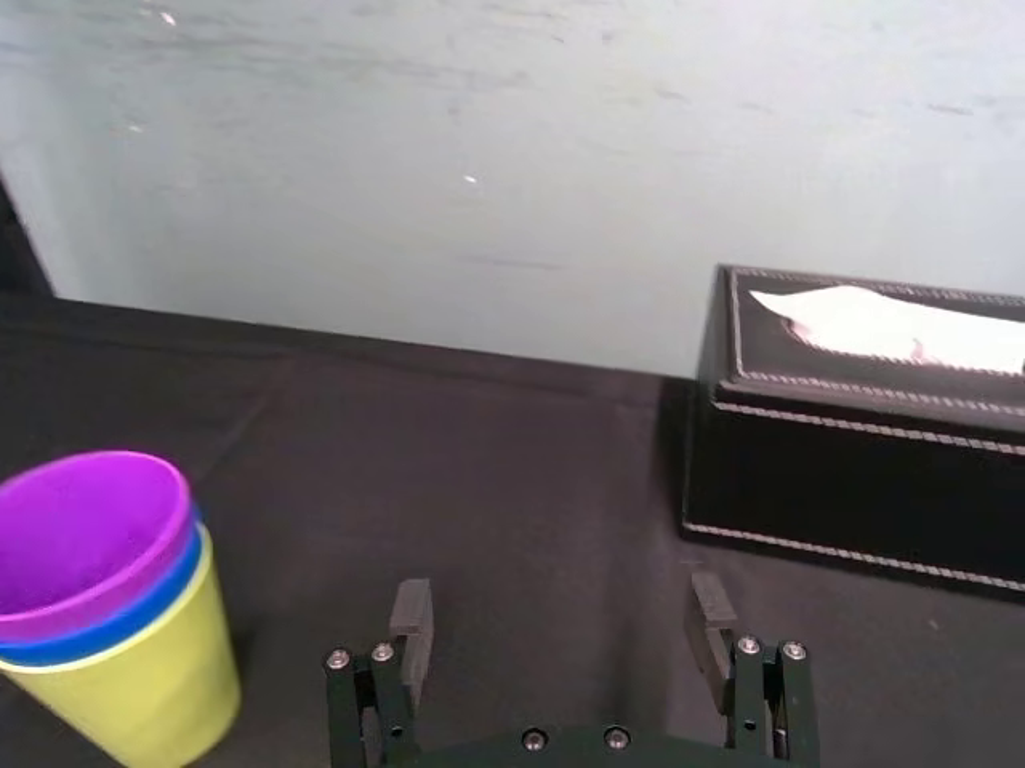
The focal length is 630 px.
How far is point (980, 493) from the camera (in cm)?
25.6
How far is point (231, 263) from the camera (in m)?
0.79
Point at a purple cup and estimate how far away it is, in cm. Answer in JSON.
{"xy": [93, 524], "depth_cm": 21.2}
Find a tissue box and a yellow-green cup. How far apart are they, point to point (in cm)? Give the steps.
Tissue box: at (856, 432), depth ≈ 25.5 cm
Yellow-green cup: at (154, 700), depth ≈ 19.4 cm
Gap in the image plane ≈ 26.2 cm
Depth gap = 25.5 − 19.4 = 6.1 cm
Distance = √(gap in the image plane² + depth gap²) = √(26.2² + 6.1²) = 26.9 cm
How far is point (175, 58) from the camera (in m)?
0.66
